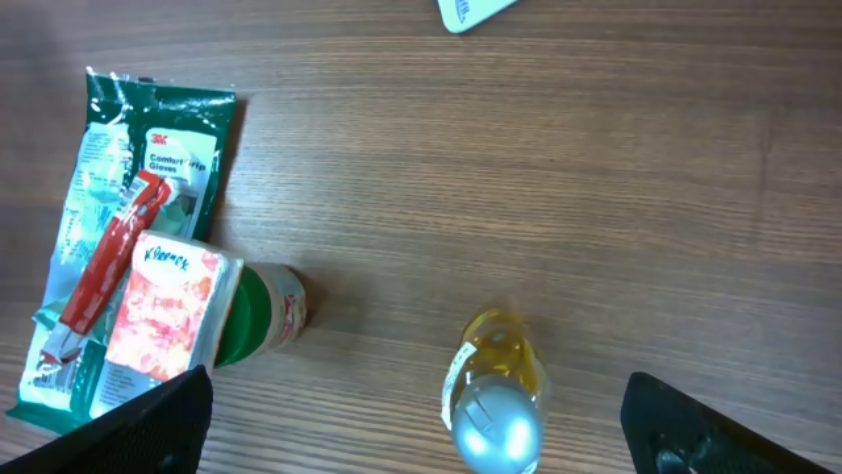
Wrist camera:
- What distance separates the red tube pack near (145, 196) from the camera (inches)?
= 12.1
- By how much, and which way, is the red tube pack near (145, 196) off to the side of the gripper (inches)? Positive means left.
= 7.8
